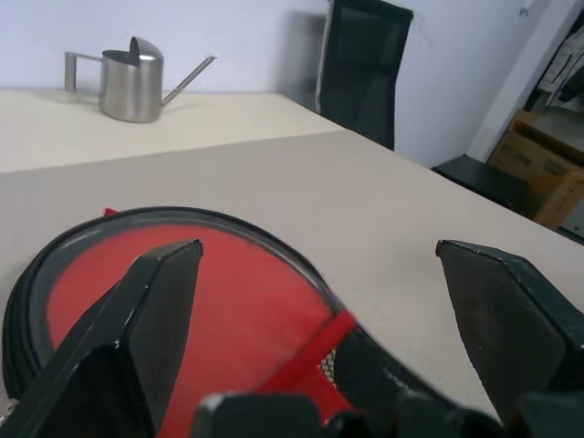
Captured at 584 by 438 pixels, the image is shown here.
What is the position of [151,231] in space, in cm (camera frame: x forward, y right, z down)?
(24.4, -9.6, 0.6)

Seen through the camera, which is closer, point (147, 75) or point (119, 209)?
point (119, 209)

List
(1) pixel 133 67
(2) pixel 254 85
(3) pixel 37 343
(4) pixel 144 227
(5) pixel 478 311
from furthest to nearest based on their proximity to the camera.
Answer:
(2) pixel 254 85 > (1) pixel 133 67 > (4) pixel 144 227 > (3) pixel 37 343 > (5) pixel 478 311

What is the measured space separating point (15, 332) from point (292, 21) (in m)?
0.793

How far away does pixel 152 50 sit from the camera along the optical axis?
0.452 metres

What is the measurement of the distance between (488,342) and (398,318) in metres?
0.202

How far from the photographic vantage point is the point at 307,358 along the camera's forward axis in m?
0.195

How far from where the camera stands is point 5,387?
5.77 inches

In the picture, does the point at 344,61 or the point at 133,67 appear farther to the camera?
the point at 344,61

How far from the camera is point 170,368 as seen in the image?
0.074 m

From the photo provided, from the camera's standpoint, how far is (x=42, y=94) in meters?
0.454

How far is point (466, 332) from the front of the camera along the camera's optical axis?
86mm

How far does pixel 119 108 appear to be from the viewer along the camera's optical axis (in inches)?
17.69

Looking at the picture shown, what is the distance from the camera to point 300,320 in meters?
0.218

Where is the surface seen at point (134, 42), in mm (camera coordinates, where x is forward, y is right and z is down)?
(445, -199, -227)

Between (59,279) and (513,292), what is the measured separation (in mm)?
208

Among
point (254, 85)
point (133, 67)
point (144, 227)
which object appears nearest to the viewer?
point (144, 227)

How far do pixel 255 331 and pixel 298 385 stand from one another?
0.125 ft

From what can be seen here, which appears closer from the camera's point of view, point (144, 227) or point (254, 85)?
point (144, 227)

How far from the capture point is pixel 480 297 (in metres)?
0.080

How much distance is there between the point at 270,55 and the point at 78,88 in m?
0.428

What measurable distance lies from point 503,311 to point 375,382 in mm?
149

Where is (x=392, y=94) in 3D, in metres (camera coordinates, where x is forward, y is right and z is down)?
(1.036, 0.290, -0.372)
